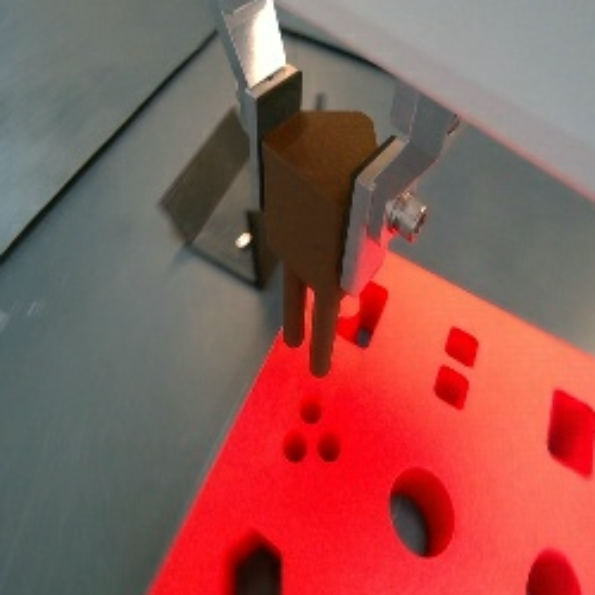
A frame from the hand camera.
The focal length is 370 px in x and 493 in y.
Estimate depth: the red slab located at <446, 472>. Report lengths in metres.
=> around 0.213 metres
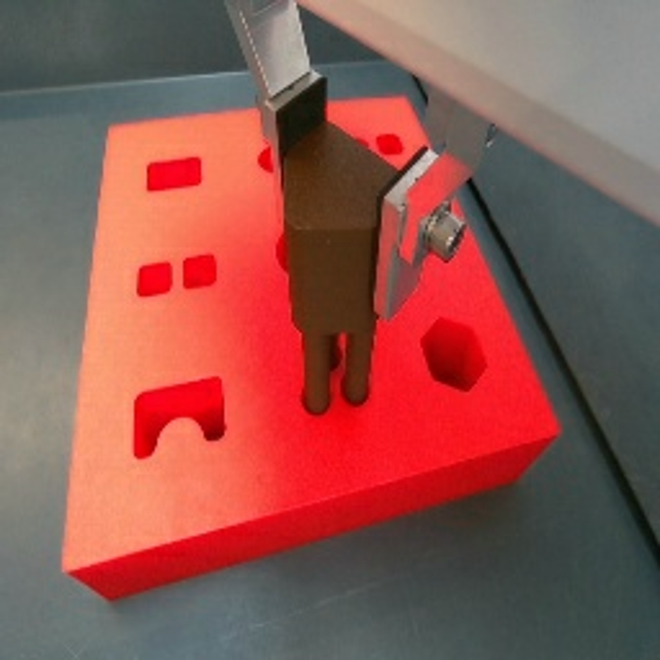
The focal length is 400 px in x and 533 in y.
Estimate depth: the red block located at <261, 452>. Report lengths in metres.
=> around 0.184 metres
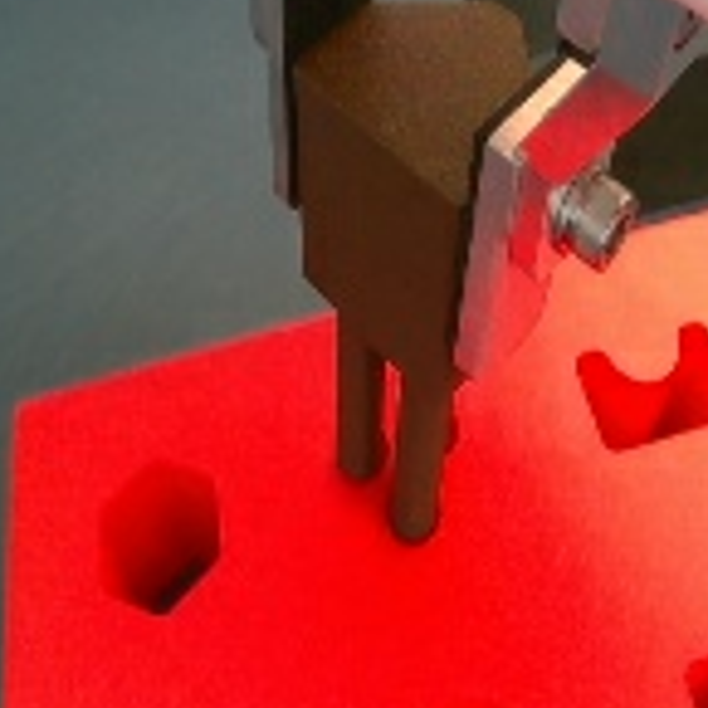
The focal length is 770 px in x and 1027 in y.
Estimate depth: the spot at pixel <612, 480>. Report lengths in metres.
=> around 0.203 metres
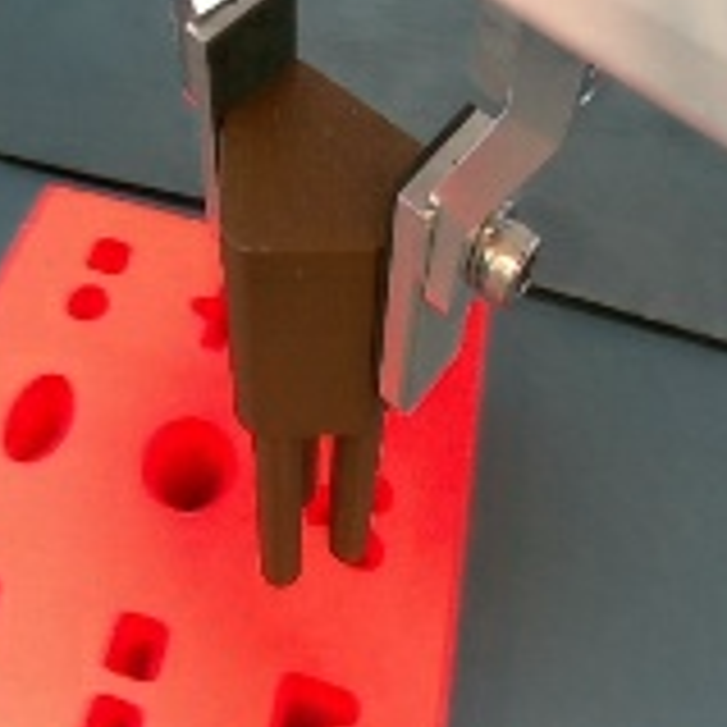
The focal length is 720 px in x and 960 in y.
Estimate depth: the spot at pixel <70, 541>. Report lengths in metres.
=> around 0.264 metres
